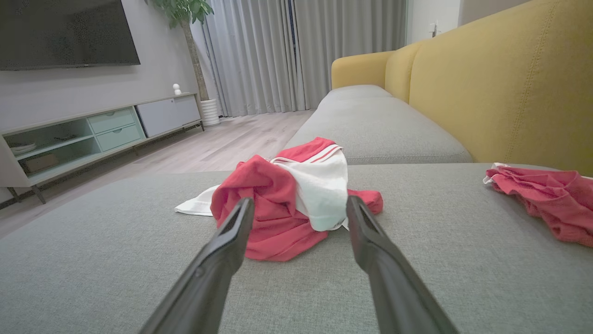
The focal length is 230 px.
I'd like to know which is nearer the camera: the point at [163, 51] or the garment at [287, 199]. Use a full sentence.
Depth-wise, of the point at [163, 51] and the garment at [287, 199], the nearer is the garment at [287, 199].
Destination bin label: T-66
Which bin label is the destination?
The destination bin label is T-66.
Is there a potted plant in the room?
Yes, there is.
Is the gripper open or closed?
The gripper is open.
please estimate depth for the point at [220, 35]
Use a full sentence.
The camera is separated from the point at [220, 35] by 3.552 m.
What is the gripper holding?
Nothing visible.
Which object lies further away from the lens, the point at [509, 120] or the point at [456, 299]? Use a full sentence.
Of the point at [509, 120] and the point at [456, 299], the camera is farther from the point at [509, 120].
